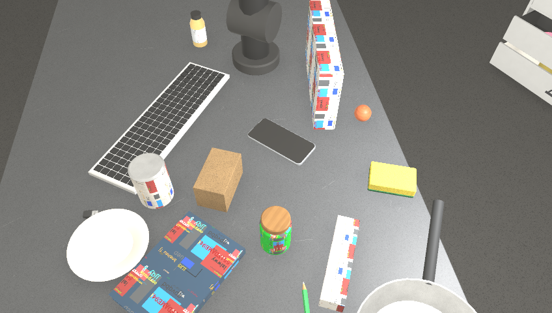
Depth to the bottle at [198, 29], please. [centimeters] Use a full sentence.

The bottle at [198, 29] sits 121.7 cm from the camera.

Report the depth value at the plate at [107, 245]. [centimeters] Use a full sentence.

Looking through the camera, the plate at [107, 245] is about 85.2 cm away.

Looking at this photo, what's the depth of the box at [218, 179] (centimeters)? Use a full sentence.

The distance between the lens and the box at [218, 179] is 87.5 cm.

Do you think pixel [329, 113] or pixel [344, 233] is closer to the camera? Use a full sentence.

From the camera's viewpoint, the closer of pixel [329, 113] and pixel [344, 233] is pixel [344, 233].

Guess how far pixel [287, 173] is from the lens. [centimeters] Use a full sentence.

Pixel [287, 173] lies at roughly 97.3 cm from the camera.

What is the true 3D distance from the bottle at [198, 29] to the plate at [107, 245] (centimeters)? Use a full sentence.

Measured in 3D, the distance from the bottle at [198, 29] to the plate at [107, 245] is 67.1 cm.

